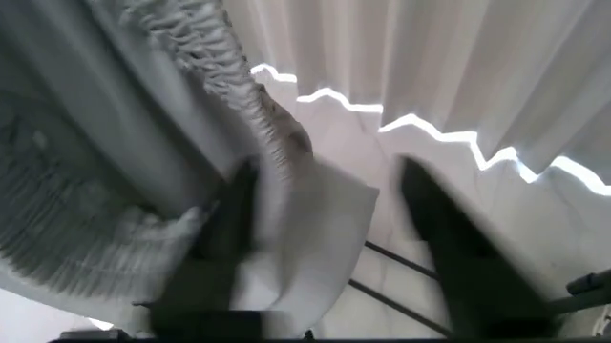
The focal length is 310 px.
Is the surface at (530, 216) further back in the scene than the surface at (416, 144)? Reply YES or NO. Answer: NO
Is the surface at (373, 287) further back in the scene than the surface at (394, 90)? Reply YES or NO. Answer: NO
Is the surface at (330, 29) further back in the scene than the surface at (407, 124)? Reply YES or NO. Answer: NO
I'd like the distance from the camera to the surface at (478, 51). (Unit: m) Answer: Relative to the camera, the surface at (478, 51) sits at a depth of 0.934 m.
